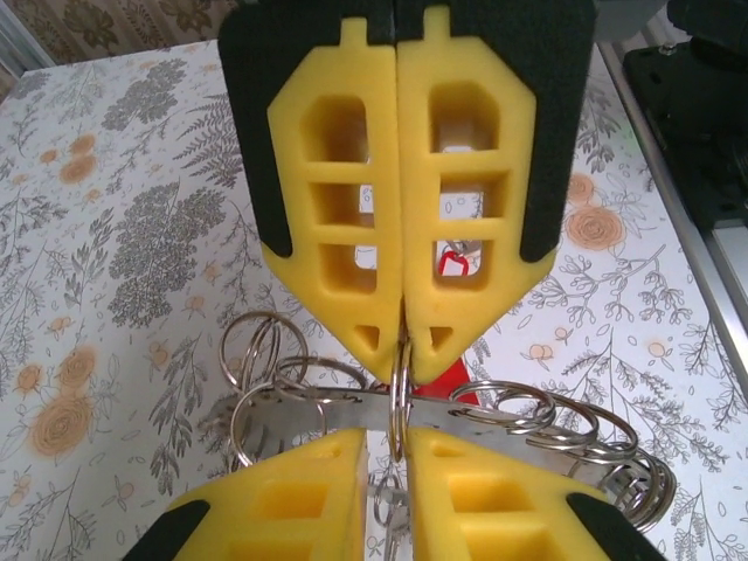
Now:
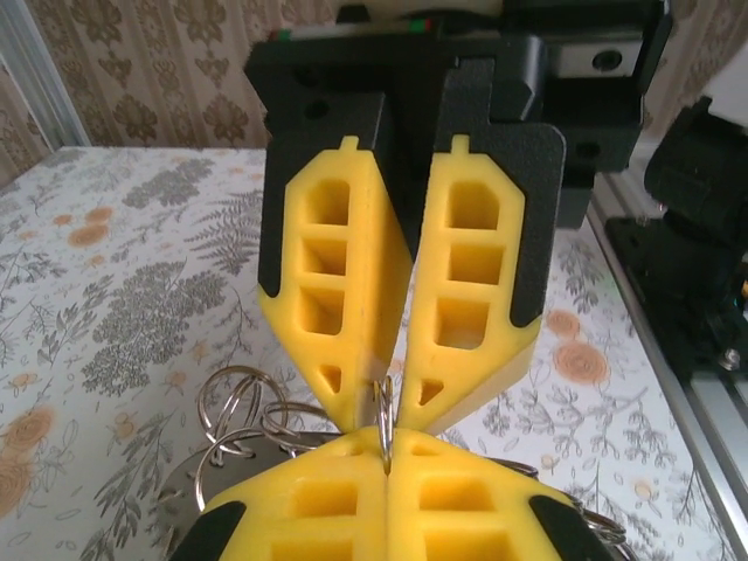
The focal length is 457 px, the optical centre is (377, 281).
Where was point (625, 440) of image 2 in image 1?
[640, 301]
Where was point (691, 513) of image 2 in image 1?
[703, 363]
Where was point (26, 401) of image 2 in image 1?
[67, 343]
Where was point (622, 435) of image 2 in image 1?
[637, 297]
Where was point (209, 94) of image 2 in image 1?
out of view
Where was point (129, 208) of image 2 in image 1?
[110, 132]
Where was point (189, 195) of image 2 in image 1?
[168, 106]
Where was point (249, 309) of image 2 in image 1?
[251, 222]
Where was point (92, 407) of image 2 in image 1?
[126, 340]
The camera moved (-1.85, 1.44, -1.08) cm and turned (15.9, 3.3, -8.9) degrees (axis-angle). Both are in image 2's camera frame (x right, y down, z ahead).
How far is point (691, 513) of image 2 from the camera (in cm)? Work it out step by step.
In image 1: (703, 363)
Lens distortion: small
Corrected for the turn = (703, 363) rotated by (-15.9, -3.3, 8.9) degrees = (670, 551)
Disparity in y = 551 - 513 = 38 px
Pixels from centre = 551 - 281 = 270 px
Depth = (focal length * move down - pixels from centre * move ahead) / disparity = (457 * 1.44 - 270 * (-1.08)) / 38 = (658.08 - (-291.6)) / 38 = 949.68 / 38 = 25.0 cm
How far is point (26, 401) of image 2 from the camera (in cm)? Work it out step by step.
In image 1: (67, 343)
Lens distortion: small
Corrected for the turn = (67, 343) rotated by (-15.9, -3.3, 8.9) degrees = (-13, 428)
Disparity in x = -13 - 26 = -39 px
Pixels from centre = -13 - 377 = -390 px
Depth = (focal length * move right - pixels from centre * move ahead) / disparity = (457 * (-1.85) - (-390) * (-1.08)) / (-39) = (-845.45 - 421.2) / (-39) = -1266.65 / (-39) = 32.5 cm
